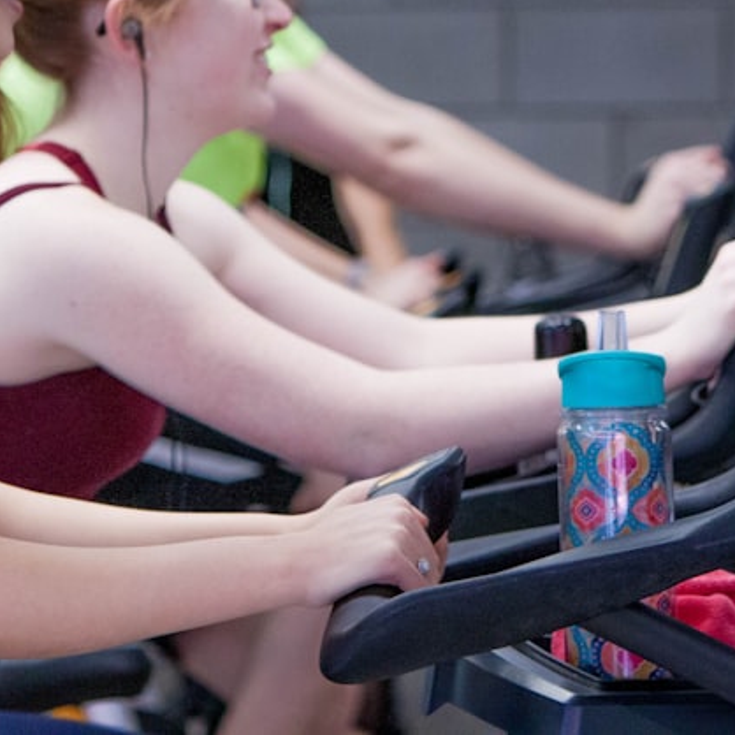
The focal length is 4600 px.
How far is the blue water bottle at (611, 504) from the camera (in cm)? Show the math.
Endpoints: (618, 310), (609, 680)
Physical size: about 33.1 cm
Size in pixels = sqrt((618 - 609)^2 + (680 - 310)^2) = 370 px
Distance from the camera = focal length * physical size / size in pixels = 4600 * 33.1 / 370 = 411.5 cm
